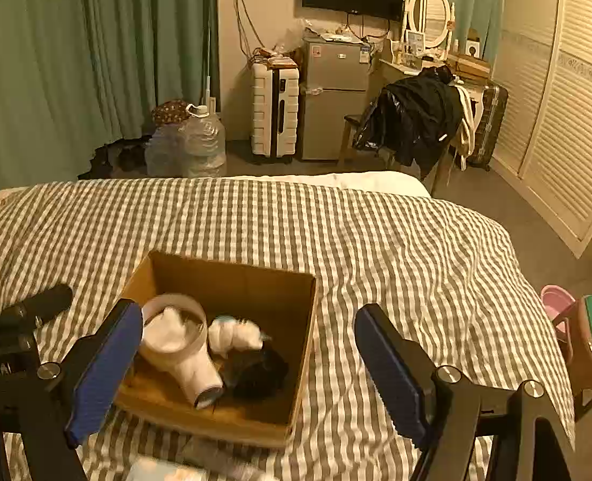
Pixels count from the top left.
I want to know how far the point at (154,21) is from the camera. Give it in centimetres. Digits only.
162.9
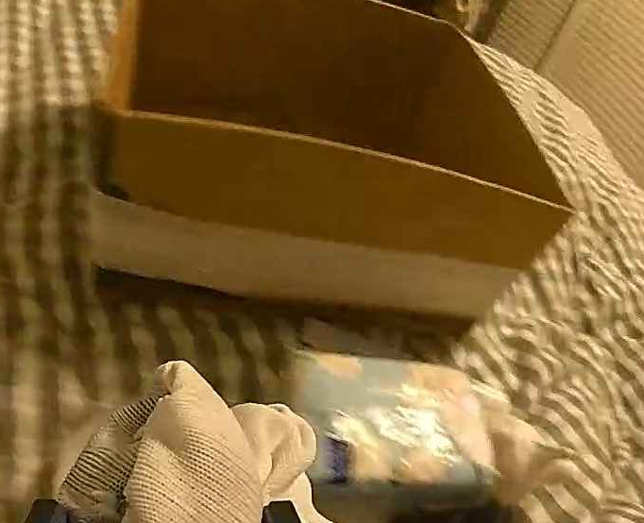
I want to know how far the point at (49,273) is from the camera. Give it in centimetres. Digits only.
24.5
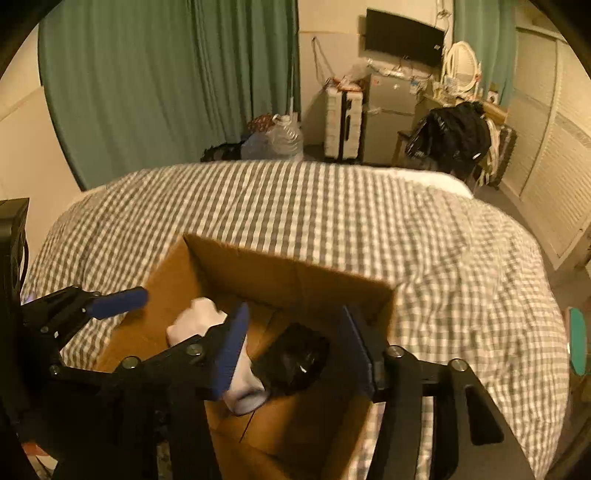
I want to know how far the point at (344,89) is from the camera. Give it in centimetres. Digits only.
128.5
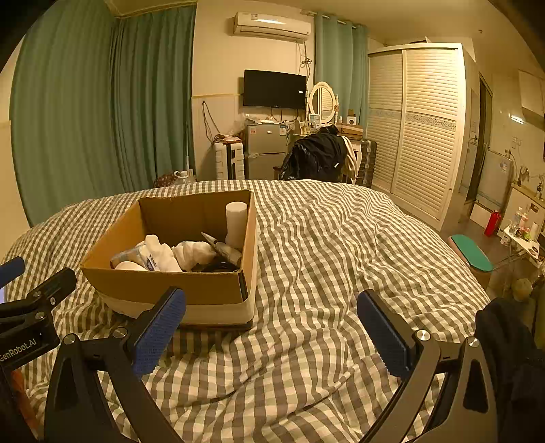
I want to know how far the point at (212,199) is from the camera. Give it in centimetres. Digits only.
31.7
